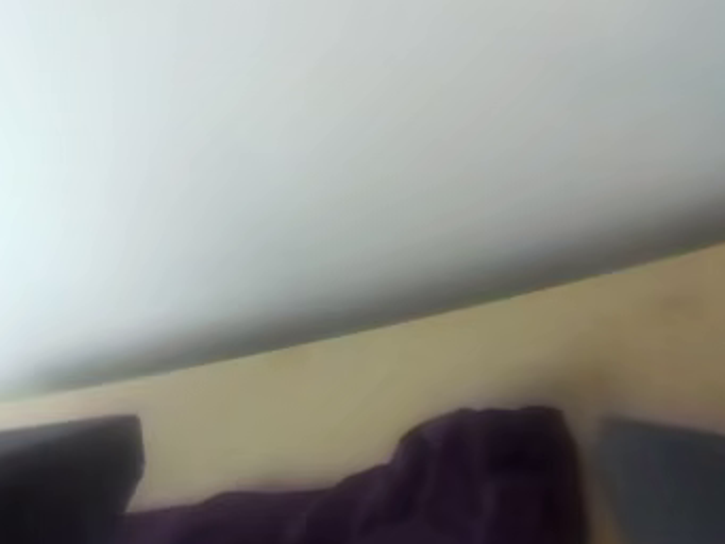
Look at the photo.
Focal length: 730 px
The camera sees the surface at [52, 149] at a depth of 0.643 m.
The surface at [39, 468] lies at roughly 0.081 m from the camera.
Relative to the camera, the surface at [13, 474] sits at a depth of 0.076 m.
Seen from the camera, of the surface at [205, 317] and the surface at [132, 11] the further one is the surface at [205, 317].
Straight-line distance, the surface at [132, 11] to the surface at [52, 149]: 0.193 m.
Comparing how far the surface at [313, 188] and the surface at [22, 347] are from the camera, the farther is the surface at [22, 347].
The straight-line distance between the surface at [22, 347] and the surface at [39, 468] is 0.964 m.
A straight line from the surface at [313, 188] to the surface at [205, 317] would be 0.249 m long.
